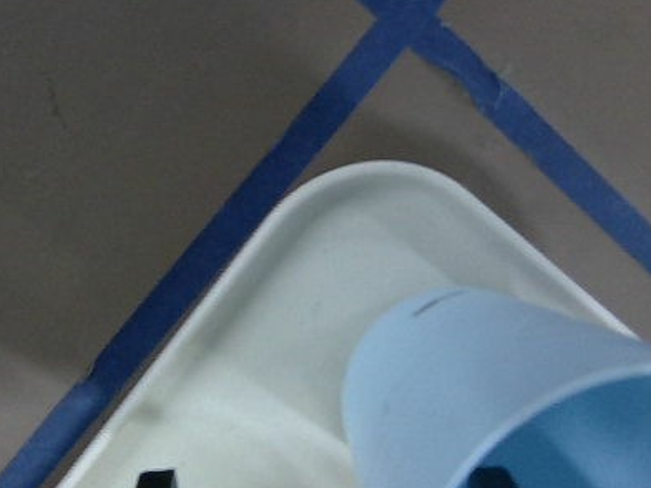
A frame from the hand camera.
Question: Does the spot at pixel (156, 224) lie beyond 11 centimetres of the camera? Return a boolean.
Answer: true

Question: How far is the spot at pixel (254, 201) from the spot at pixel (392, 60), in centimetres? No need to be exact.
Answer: 5 centimetres

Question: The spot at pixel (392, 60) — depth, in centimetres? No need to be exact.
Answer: 19 centimetres

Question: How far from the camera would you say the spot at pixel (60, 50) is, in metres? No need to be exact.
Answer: 0.17 metres

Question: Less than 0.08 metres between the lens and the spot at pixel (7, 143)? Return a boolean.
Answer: false

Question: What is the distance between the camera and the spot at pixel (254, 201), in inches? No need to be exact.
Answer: 8 inches

